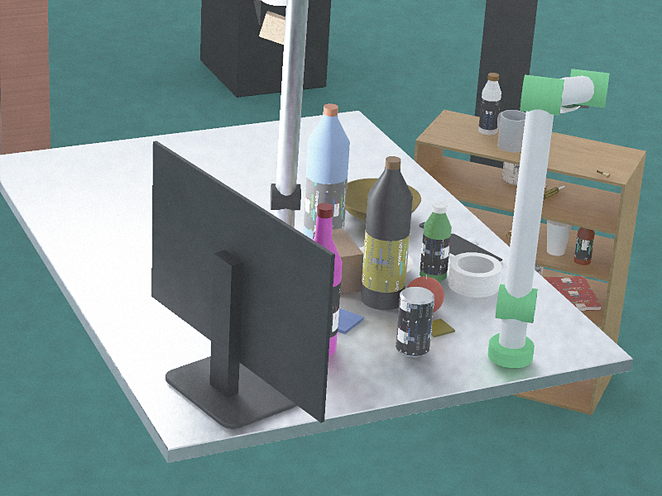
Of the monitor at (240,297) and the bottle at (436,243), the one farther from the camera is the bottle.
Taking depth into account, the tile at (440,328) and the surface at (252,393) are 0.45 m apart.
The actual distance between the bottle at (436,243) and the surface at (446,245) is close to 0.02 m.
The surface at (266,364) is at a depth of 3.11 m.
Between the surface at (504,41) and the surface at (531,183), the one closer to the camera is the surface at (531,183).
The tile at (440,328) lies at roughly 3.47 m from the camera.
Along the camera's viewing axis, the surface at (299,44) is 3.37 m out.
